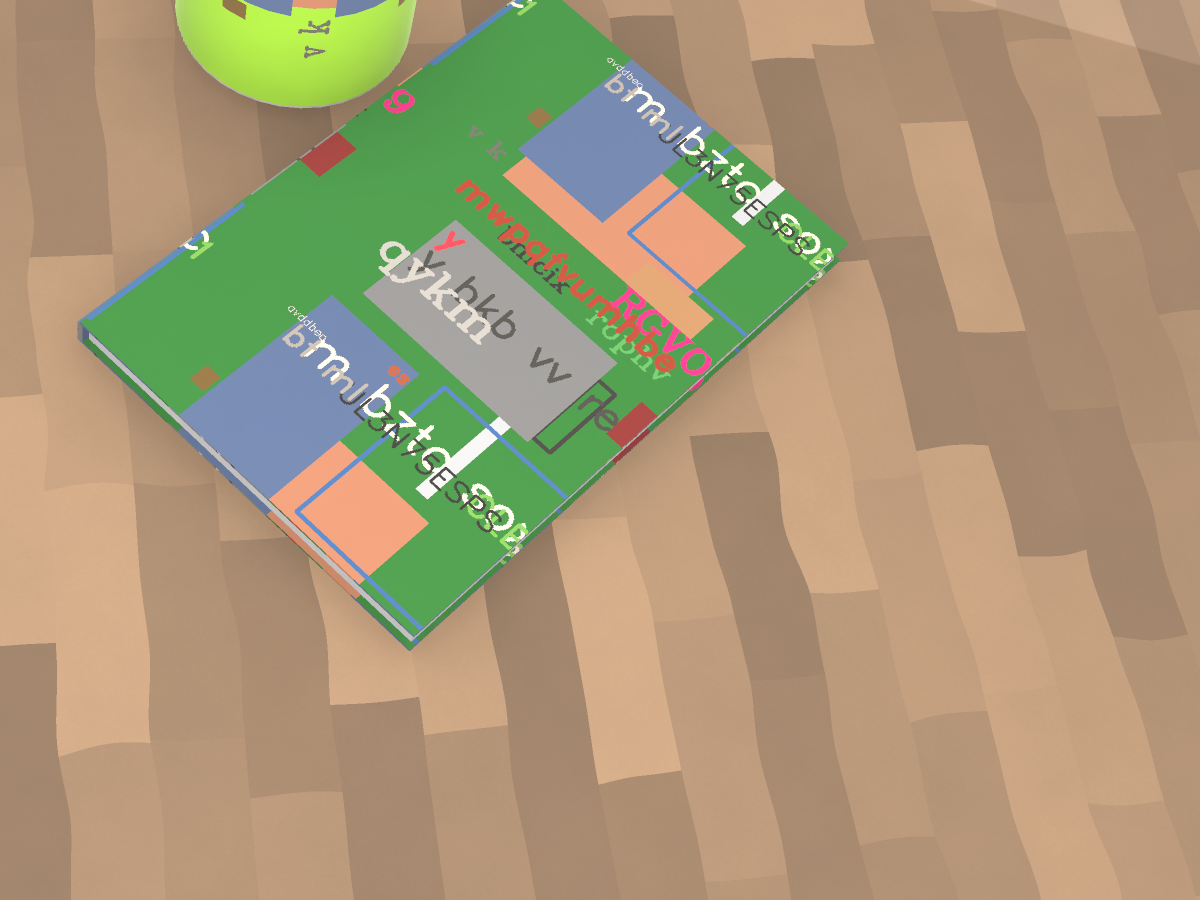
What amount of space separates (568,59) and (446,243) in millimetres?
83

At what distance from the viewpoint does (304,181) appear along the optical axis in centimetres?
69.4

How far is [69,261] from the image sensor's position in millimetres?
678

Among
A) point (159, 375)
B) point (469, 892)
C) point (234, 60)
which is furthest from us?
point (234, 60)

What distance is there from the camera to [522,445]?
0.666 meters

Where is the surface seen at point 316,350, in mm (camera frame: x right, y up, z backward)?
(-82, 29, -667)

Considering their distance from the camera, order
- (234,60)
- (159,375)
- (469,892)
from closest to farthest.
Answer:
1. (469,892)
2. (159,375)
3. (234,60)

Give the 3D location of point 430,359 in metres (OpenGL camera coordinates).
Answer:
(-0.049, 0.026, -0.673)

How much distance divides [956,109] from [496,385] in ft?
0.662

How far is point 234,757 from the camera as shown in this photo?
2.019 feet

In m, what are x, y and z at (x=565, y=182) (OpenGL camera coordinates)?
(-0.011, 0.082, -0.713)

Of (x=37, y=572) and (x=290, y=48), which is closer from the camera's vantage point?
(x=37, y=572)

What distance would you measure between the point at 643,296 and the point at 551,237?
0.110 ft

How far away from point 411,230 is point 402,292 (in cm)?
2.2

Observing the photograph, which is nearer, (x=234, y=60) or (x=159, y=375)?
(x=159, y=375)

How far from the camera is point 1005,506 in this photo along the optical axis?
70.0 centimetres

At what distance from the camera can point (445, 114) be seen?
716 mm

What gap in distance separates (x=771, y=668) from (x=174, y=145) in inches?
9.47

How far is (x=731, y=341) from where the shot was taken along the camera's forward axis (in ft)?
2.285

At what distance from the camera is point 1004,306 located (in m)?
0.736

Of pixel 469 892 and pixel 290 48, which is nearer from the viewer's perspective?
pixel 469 892

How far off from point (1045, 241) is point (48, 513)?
329 millimetres

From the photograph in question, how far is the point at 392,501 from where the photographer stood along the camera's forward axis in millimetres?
649
